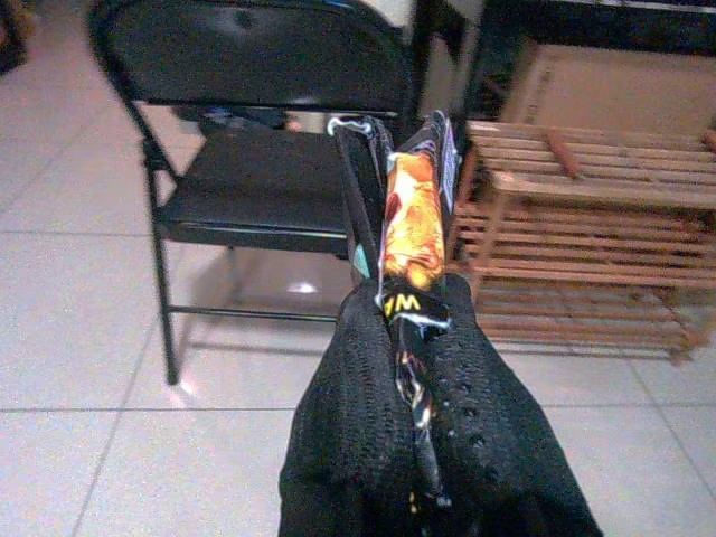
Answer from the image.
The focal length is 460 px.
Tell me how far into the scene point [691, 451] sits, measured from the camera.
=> 34.7 in
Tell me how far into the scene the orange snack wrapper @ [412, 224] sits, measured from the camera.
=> 3.0 in
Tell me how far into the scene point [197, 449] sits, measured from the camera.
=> 31.8 in
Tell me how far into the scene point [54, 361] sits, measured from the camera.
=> 35.7 in
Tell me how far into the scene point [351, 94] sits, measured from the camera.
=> 24.6 in
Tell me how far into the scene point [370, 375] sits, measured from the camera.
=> 2.5 in
